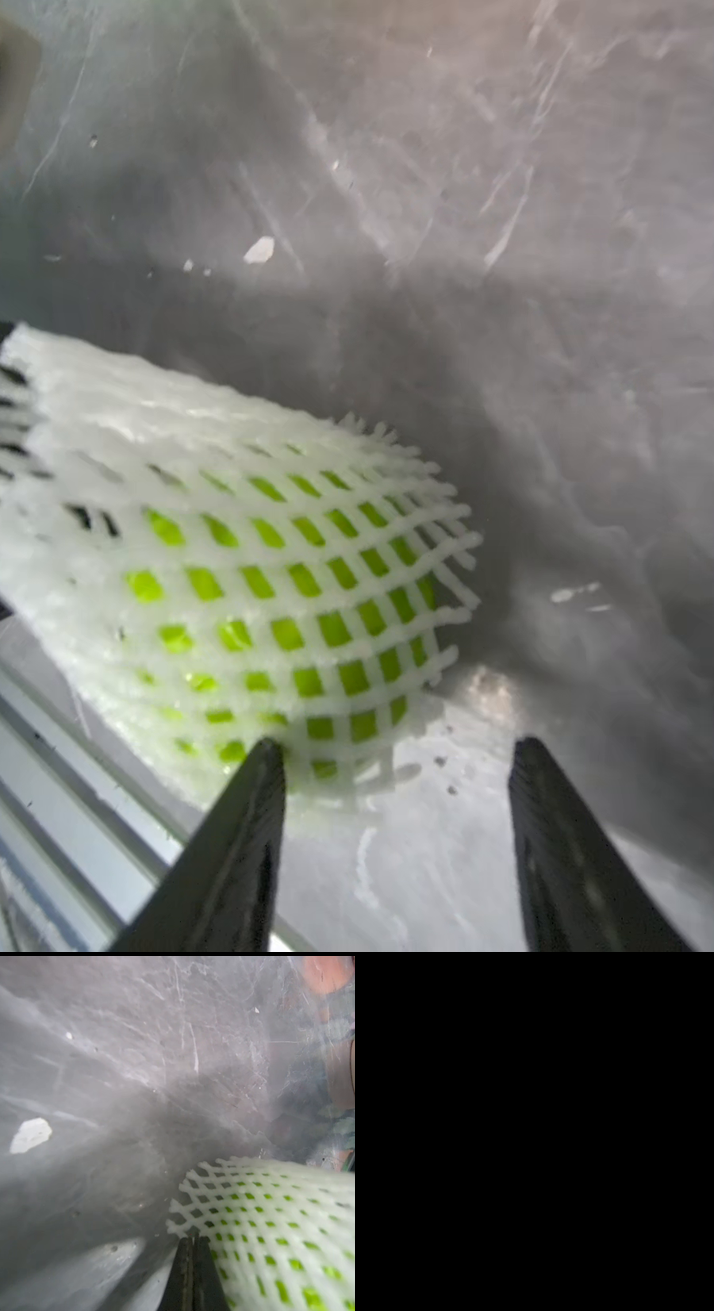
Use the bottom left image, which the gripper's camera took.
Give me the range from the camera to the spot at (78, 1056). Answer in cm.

8.4

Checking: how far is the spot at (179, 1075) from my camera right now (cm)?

11.3

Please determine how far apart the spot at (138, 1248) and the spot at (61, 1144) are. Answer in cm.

5.5

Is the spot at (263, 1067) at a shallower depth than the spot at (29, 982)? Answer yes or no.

no

